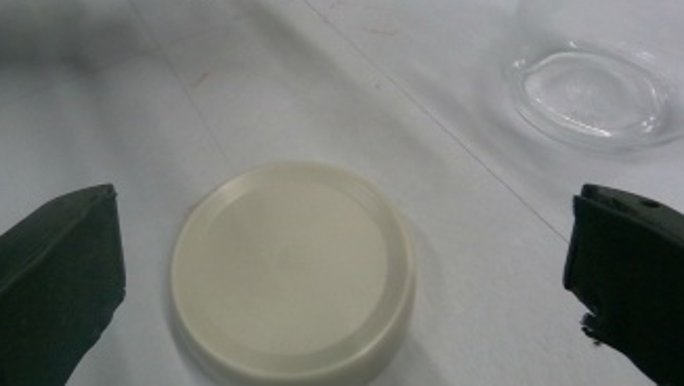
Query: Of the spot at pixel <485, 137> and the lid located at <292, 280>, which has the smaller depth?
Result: The lid located at <292, 280>
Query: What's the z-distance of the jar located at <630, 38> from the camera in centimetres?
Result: 25.1 cm
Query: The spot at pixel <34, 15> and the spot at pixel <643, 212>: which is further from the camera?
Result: The spot at pixel <34, 15>
